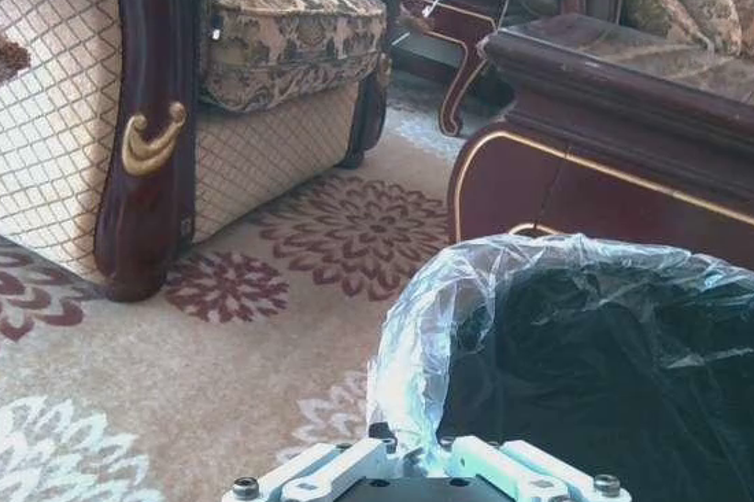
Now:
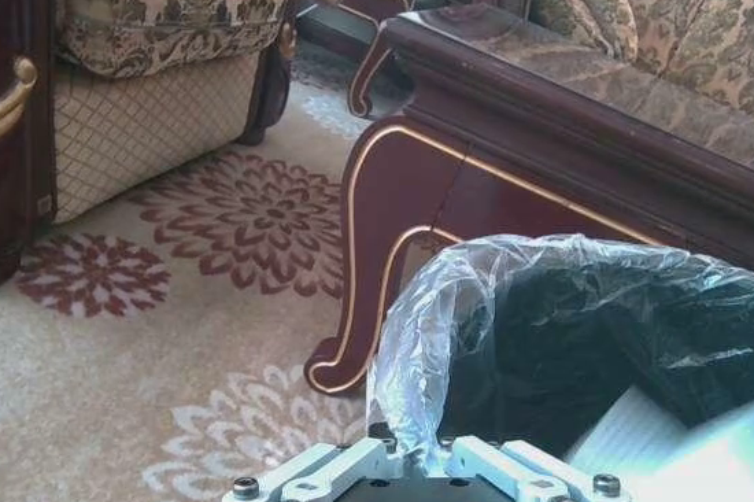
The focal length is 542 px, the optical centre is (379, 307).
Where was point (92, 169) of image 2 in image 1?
[222, 194]
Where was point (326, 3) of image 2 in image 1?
[418, 31]
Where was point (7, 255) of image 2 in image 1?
[159, 271]
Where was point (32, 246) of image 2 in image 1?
[174, 263]
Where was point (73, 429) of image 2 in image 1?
[217, 416]
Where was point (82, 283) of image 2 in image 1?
[216, 294]
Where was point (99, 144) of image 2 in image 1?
[228, 172]
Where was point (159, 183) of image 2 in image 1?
[274, 205]
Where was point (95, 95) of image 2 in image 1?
[226, 129]
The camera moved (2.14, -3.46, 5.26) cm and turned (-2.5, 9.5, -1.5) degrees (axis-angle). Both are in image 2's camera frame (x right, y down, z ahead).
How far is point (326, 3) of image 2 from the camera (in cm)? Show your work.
Match in image 1: (418, 31)
Lens distortion: small
Without the rotation = (418, 31) rotated by (2.5, -9.5, 1.5) degrees = (335, 0)
Disparity in x = 335 - 326 = 9 px, too small to triangulate
Depth: about 141.0 cm
